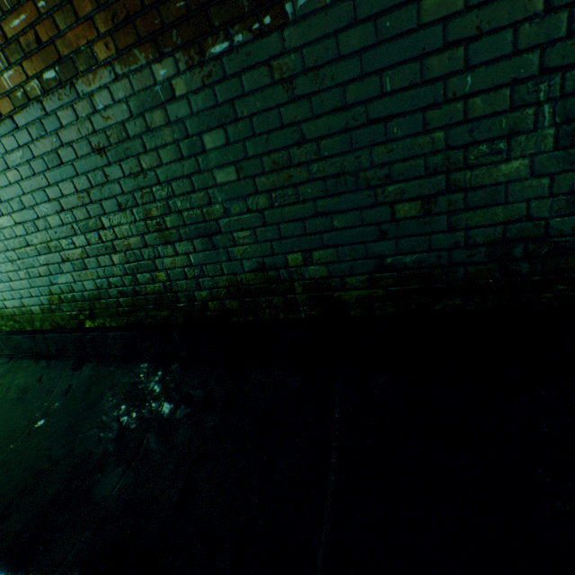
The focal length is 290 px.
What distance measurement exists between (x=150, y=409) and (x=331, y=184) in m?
1.94

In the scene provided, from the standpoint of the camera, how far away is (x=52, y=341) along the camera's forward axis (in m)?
2.83

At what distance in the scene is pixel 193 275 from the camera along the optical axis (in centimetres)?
204

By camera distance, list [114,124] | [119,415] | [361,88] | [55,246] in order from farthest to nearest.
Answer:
[55,246] → [119,415] → [114,124] → [361,88]

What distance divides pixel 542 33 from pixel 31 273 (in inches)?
145

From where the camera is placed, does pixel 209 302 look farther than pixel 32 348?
No

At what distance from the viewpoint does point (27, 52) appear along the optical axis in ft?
5.41

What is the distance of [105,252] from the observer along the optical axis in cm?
221

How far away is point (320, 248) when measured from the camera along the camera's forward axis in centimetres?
166

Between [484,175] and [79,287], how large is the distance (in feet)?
9.80

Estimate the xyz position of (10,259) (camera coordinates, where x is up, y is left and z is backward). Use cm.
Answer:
(26, 253, -262)

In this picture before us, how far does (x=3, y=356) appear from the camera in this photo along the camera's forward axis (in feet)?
10.5

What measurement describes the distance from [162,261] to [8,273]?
1867mm

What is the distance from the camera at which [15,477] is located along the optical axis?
6.48ft

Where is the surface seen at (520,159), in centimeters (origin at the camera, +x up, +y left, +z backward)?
(54, -98, -121)

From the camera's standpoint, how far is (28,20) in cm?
156

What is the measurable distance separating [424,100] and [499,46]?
11.0 inches

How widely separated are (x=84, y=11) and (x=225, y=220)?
1.22m

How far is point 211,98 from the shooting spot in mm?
1470

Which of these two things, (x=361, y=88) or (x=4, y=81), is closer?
(x=361, y=88)

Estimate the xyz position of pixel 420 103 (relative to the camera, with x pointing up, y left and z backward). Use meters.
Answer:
(0.78, -0.57, -1.23)

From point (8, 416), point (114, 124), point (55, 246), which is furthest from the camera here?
point (8, 416)

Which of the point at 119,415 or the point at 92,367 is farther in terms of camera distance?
the point at 92,367
